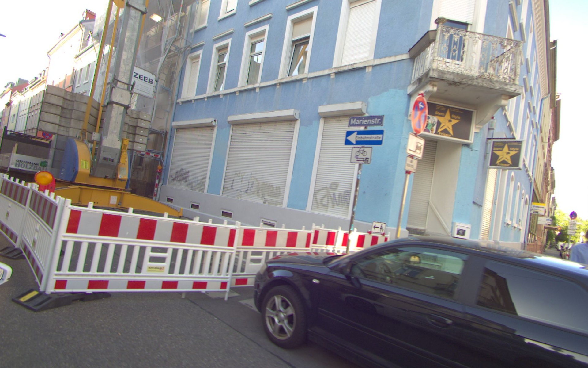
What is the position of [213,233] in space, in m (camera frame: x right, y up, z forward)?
(-2.62, -1.26, 9.73)

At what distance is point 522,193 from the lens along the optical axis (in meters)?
15.7

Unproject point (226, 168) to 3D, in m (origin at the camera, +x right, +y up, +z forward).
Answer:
(-2.55, 0.85, 11.22)

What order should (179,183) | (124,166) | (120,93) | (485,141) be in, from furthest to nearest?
(179,183) > (124,166) > (120,93) > (485,141)

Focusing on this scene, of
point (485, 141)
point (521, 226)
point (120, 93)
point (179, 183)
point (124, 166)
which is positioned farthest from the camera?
point (521, 226)

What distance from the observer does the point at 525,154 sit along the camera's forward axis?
23.3ft

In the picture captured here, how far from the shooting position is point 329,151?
27.3ft

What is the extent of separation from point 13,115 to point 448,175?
73217 millimetres

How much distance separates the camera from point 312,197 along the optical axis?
8494mm

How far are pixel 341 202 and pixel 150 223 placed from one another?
252 inches

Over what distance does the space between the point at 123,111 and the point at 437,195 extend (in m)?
9.53

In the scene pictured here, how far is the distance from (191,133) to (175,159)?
152cm

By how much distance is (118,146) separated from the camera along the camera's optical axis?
936 cm

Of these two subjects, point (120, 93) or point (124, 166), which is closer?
point (120, 93)

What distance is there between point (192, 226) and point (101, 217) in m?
3.08

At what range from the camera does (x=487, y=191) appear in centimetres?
817

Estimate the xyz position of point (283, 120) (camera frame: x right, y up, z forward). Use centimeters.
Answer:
(-38, 221, 963)

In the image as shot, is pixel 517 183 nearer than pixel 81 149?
No

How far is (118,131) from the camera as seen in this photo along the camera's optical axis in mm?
9326

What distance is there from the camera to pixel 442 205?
7.68 meters

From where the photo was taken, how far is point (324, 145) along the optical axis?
8430 mm

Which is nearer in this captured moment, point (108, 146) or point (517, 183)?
point (108, 146)

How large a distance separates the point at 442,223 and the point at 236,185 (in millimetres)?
6680
